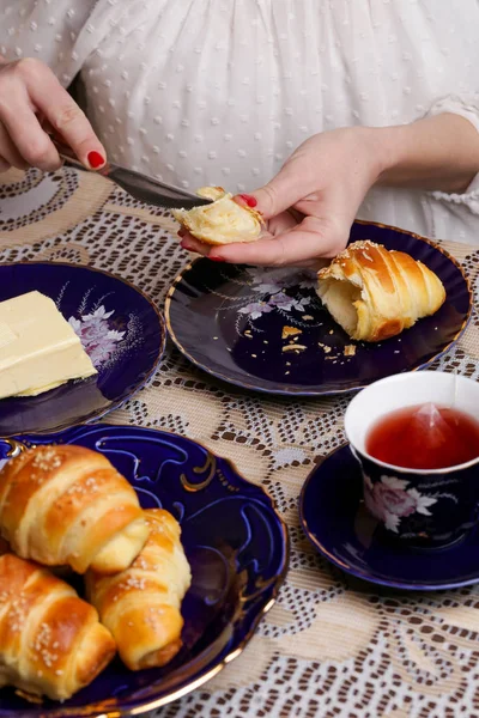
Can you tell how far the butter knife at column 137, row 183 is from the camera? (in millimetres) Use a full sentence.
The distance from the camera to the butter knife at column 137, row 183 is 922 millimetres.
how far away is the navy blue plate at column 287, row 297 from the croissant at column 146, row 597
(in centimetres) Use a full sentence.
The 3D distance between the croissant at column 146, row 597 and the navy blue plate at column 287, row 297 comes to 32.9 centimetres.
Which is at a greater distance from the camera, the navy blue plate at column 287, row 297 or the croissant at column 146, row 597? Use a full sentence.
Out of the navy blue plate at column 287, row 297 and the croissant at column 146, row 597, the one further from the camera is the navy blue plate.
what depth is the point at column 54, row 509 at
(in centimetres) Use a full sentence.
From the lens, the point at column 54, row 509 is about 66.1 centimetres away.
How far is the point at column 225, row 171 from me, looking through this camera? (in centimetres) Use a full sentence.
From where the picture was taken, the point at column 225, row 171 is about 115.3 centimetres away.
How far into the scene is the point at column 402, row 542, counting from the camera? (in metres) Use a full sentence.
In camera coordinates, the point at column 402, row 542 has a depth of 0.717 metres.
